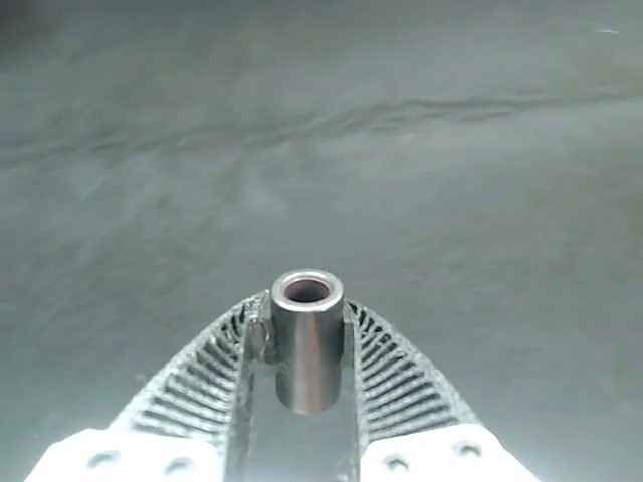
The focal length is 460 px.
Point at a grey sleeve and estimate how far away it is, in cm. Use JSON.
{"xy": [306, 345], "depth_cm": 12.1}
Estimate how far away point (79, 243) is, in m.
0.201
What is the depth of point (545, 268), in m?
0.247
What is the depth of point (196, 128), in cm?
23.4
